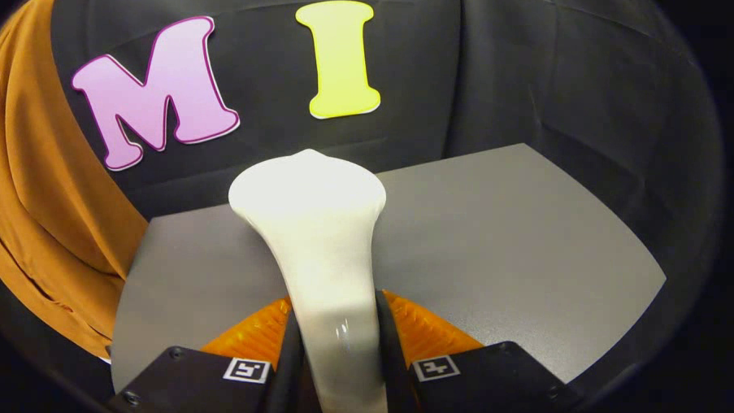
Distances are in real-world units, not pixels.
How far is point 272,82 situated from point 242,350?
1.954 feet

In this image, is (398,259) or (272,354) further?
(398,259)

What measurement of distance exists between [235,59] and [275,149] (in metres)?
0.28

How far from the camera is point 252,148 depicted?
1.960 feet

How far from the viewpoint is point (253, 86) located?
0.49 meters

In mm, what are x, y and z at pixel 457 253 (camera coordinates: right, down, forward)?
(83, 50, 231)

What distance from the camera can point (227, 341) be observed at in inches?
3.34

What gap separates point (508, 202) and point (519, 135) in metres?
0.57

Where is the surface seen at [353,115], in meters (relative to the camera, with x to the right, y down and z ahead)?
(-0.031, -0.268, 0.651)

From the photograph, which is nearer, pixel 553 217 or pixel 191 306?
pixel 191 306

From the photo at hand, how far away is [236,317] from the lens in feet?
0.58

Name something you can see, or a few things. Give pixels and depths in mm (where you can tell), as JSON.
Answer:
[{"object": "orange-brown garment", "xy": [36, 175]}, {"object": "garment steamer", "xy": [328, 272]}, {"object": "worktop", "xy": [515, 248], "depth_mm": 231}]

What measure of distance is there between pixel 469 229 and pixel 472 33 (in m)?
0.68

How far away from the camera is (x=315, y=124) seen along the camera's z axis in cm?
62.6

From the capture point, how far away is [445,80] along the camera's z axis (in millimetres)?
680

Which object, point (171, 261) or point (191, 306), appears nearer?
point (191, 306)

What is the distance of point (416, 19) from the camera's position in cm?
51.7

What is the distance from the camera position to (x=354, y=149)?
28.42 inches
